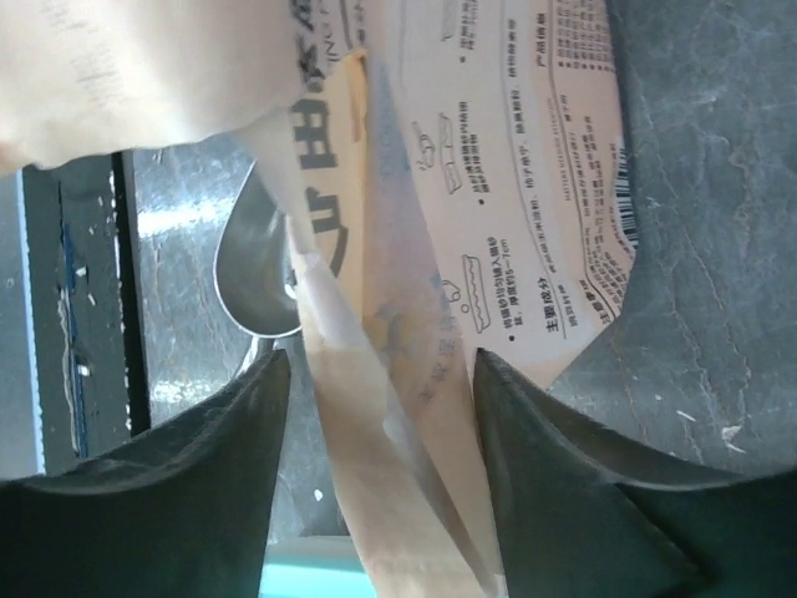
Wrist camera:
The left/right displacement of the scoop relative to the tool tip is 7.8 cm to the left.
